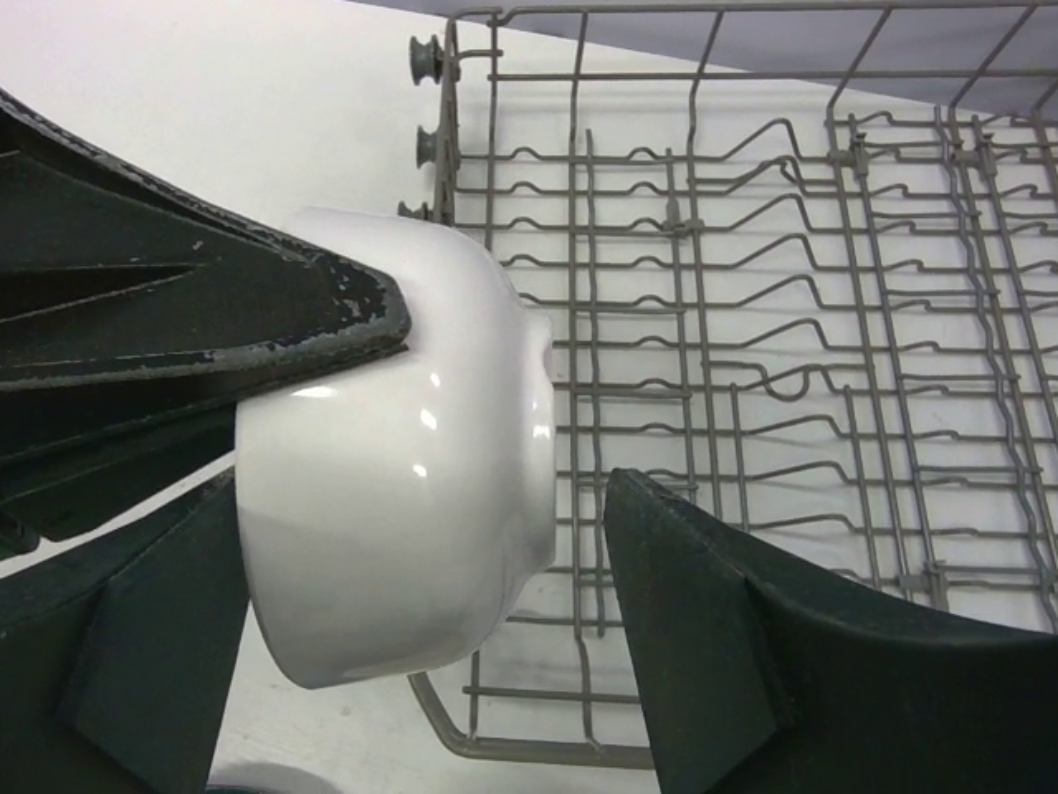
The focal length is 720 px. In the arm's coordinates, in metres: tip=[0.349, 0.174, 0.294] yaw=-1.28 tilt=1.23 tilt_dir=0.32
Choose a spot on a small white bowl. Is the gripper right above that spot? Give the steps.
Small white bowl: pixel (395, 455)
Spot straight below the gripper: (431, 483)
Offset right in the picture ≈ -0.002 m
Offset up in the picture ≈ -0.004 m
Picture right, in the arm's axes = (cos(yaw), sin(yaw)) = (cos(-1.28), sin(-1.28)) = (0.287, -0.958)
Picture up, in the arm's axes = (-sin(yaw), cos(yaw)) = (0.958, 0.287)
Move = offset right * picture right + offset up * picture up = -0.002 * (0.287, -0.958) + (-0.004) * (0.958, 0.287) = (-0.004, 0.001) m
Goal = tip + move = (0.349, 0.174) + (-0.004, 0.001) = (0.345, 0.175) m
Length of the move = sqrt((-0.004)^2 + 0.001^2) = 0.004 m
Lined up (within 0.02 m)? 0.004 < 0.02, so yes
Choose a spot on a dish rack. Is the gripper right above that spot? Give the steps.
Dish rack: pixel (829, 263)
Spot straight below the gripper: (431, 483)
Offset right in the picture ≈ 0.238 m
Offset up in the picture ≈ 0.213 m
Picture right, in the arm's axes = (cos(yaw), sin(yaw)) = (cos(-1.28), sin(-1.28)) = (0.287, -0.958)
Picture up, in the arm's axes = (-sin(yaw), cos(yaw)) = (0.958, 0.287)
Move = offset right * picture right + offset up * picture up = 0.238 * (0.287, -0.958) + 0.213 * (0.958, 0.287) = (0.272, -0.167) m
Goal = tip + move = (0.349, 0.174) + (0.272, -0.167) = (0.621, 0.007) m
Length of the move = sqrt(0.272^2 + (-0.167)^2) = 0.319 m
Lined up (within 0.02 m)? 0.319 >= 0.02, so no
